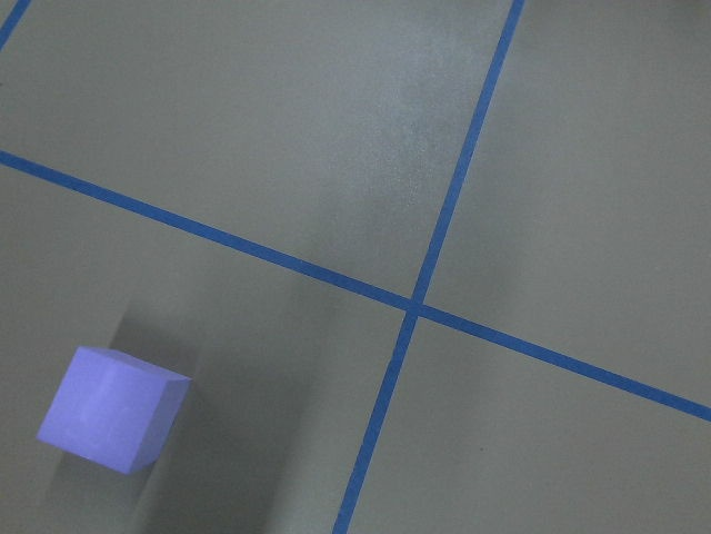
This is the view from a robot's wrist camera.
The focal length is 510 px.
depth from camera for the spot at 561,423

39.1 centimetres.

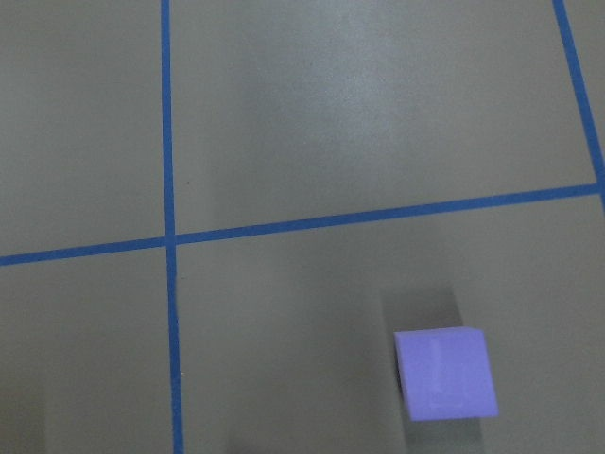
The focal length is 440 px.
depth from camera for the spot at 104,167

45.1 centimetres.

